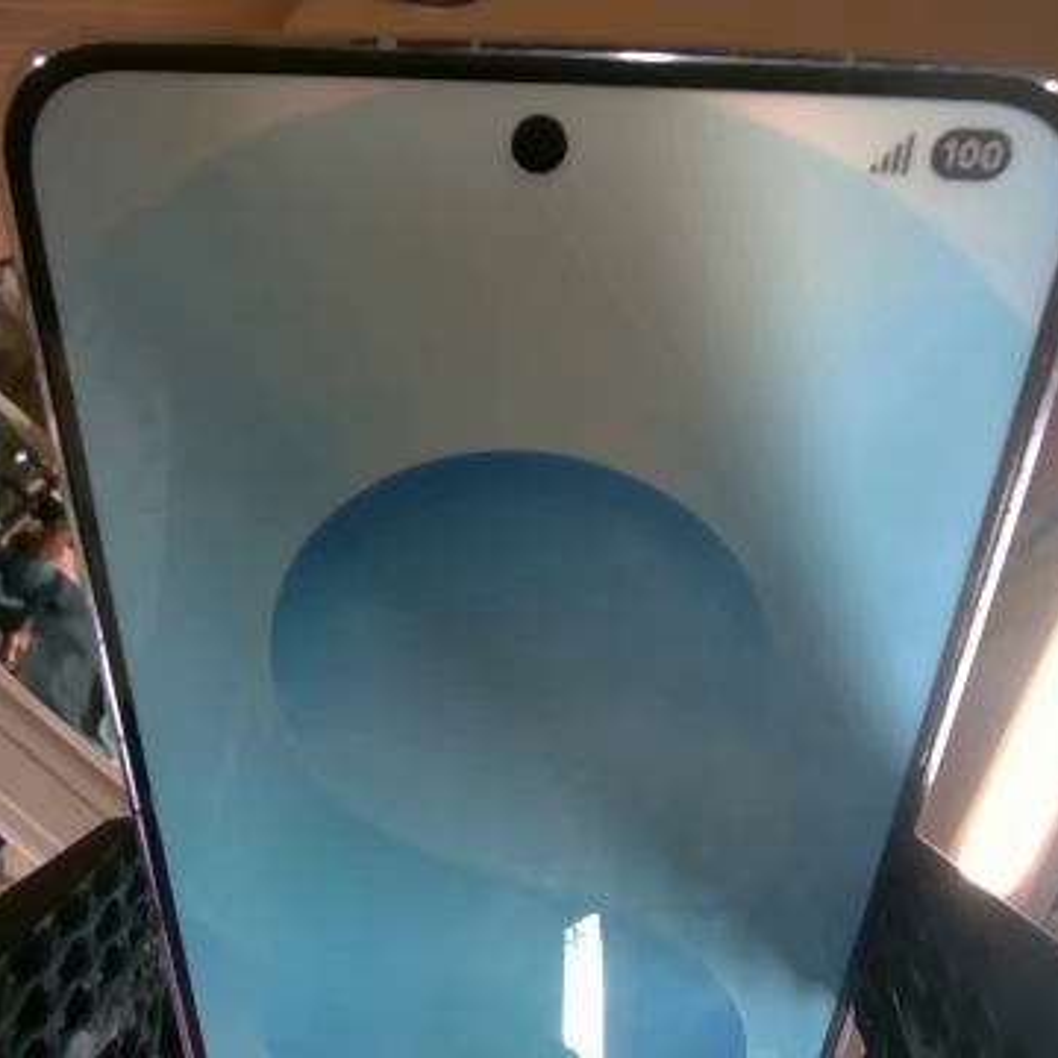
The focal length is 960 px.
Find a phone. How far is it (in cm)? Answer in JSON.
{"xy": [551, 339], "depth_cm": 6.7}
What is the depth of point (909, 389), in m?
0.067
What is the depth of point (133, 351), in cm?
6.9
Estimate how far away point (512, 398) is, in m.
0.069
